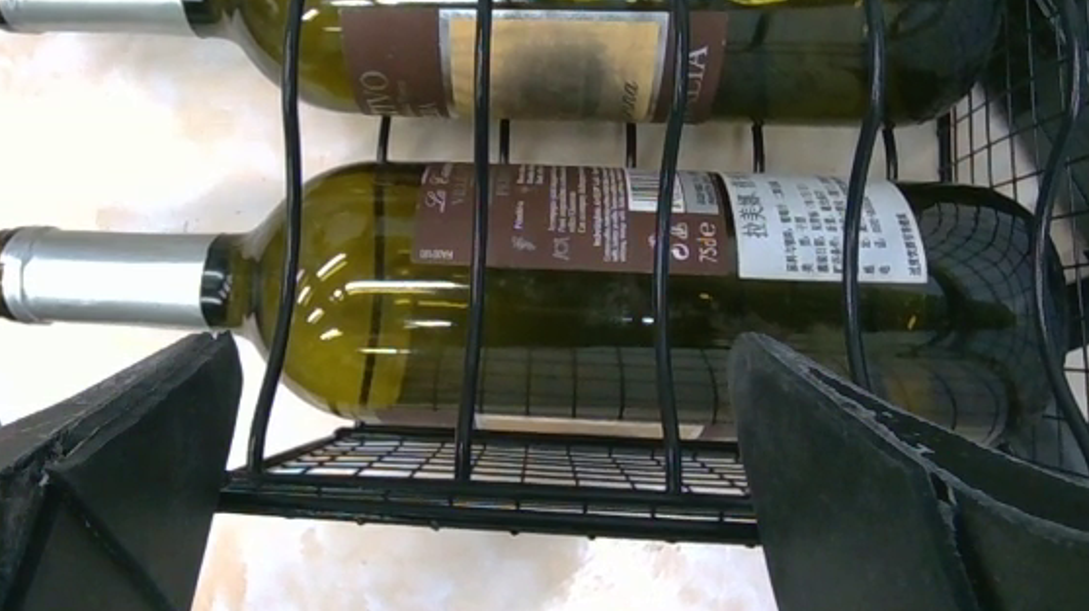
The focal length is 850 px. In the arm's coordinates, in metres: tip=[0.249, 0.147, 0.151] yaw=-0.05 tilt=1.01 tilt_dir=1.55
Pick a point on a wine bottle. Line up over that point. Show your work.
Wine bottle: at (580, 32)
Going straight down, the gripper lands at: (488, 355)
Offset right in the picture ~ 0.024 m
Offset up in the picture ~ 0.084 m
Picture right, in the arm's axes = (cos(yaw), sin(yaw)) = (cos(-0.05), sin(-0.05)) = (0.999, -0.050)
Picture up, in the arm's axes = (-sin(yaw), cos(yaw)) = (0.050, 0.999)
Move = offset right * picture right + offset up * picture up = 0.024 * (0.999, -0.050) + 0.084 * (0.050, 0.999) = (0.028, 0.083) m
Goal = tip + move = (0.249, 0.147) + (0.028, 0.083) = (0.277, 0.230) m
Distance to move = sqrt(0.028**2 + 0.083**2) = 0.088 m
Lined up before the move (within 0.02 m)? 0.088 >= 0.02, so no
